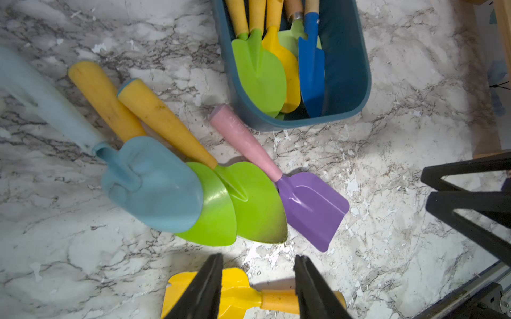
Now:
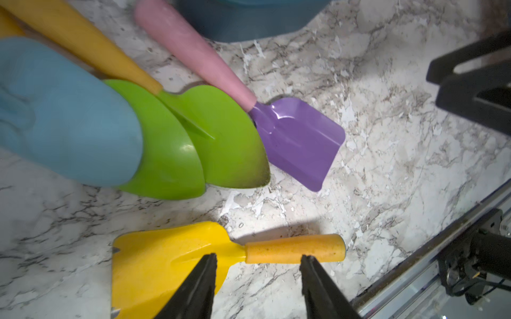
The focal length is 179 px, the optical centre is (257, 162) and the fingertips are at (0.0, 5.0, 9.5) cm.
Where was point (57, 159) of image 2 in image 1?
[146, 213]
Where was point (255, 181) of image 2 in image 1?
[275, 238]
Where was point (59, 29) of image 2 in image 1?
[166, 130]
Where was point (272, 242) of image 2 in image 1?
[283, 292]
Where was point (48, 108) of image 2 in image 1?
[152, 180]
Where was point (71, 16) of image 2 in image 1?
[175, 123]
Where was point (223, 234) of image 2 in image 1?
[245, 280]
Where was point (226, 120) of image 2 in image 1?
[258, 187]
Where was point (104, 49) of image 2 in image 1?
[189, 141]
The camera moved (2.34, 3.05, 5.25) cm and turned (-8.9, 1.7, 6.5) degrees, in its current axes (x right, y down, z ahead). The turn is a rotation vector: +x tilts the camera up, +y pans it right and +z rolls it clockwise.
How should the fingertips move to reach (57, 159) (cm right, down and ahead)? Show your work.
Match in image 1: (146, 213)
Lens distortion: small
Corrected for the turn = (146, 213) rotated by (8.9, -1.7, -6.5) degrees = (148, 197)
Shift in x = 148 - 57 = 91 px
Pixels from centre = 148 - 257 = -109 px
Depth = (focal length × move right - pixels from centre × move ahead) / shift = (179 × 2.34 - (-109) × 5.25) / 91 = (418.86 - (-572.25)) / 91 = 991.11 / 91 = 10.9 cm
Right of the camera = (x - centre x) × depth / focal length = (57 - 257) × 10.9 / 179 = -12.2 cm
Down from the camera = (y - centre y) × depth / focal length = (159 - 162) × 10.9 / 179 = -0.2 cm
From the fingertips = (right, down, depth) - fingertips = (-12.2, -0.2, 10.9) - (0.0, 5.0, 9.5) = (-12.2, -5.2, 1.4) cm
Is that point where the fingertips would close? no
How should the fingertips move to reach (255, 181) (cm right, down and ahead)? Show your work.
Match in image 1: (275, 238)
Lens distortion: small, but non-square pixels can throw off triangulation
Depth ≈ 16.3 cm
Right of the camera = (x - centre x) × depth / focal length = (255 - 257) × 16.3 / 179 = -0.2 cm
Down from the camera = (y - centre y) × depth / focal length = (181 - 162) × 16.3 / 179 = 1.7 cm
From the fingertips = (right, down, depth) - fingertips = (-0.2, 1.7, 16.3) - (0.0, 5.0, 9.5) = (-0.2, -3.3, 6.8) cm
Is that point where the fingertips would close? no
